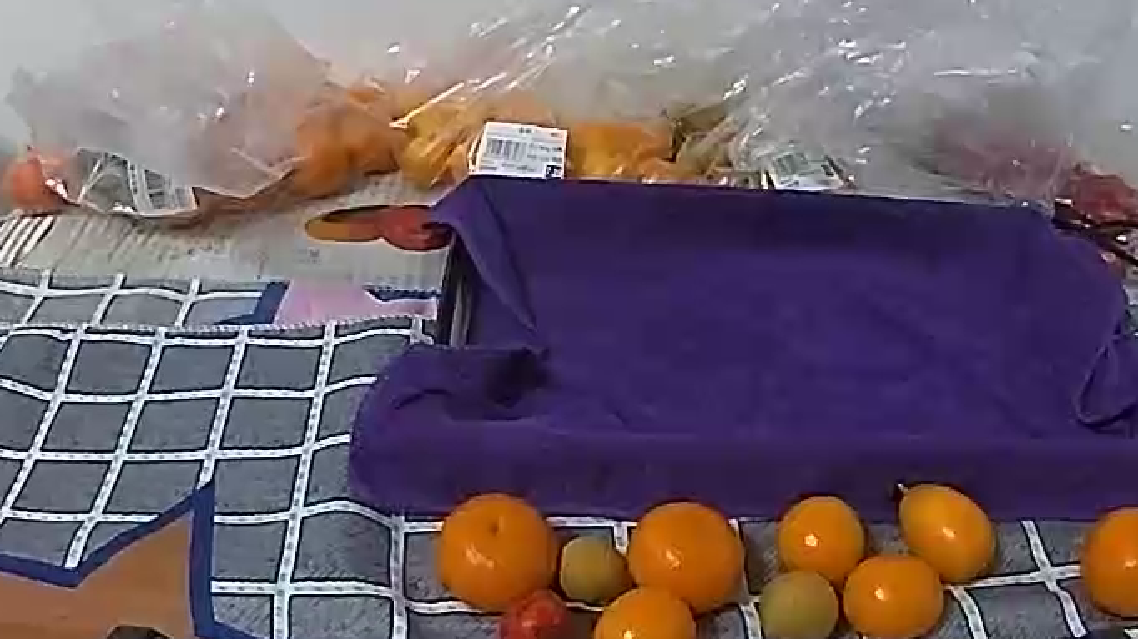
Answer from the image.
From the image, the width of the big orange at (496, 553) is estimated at 0.04 metres.
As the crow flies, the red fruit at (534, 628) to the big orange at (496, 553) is 0.03 metres.
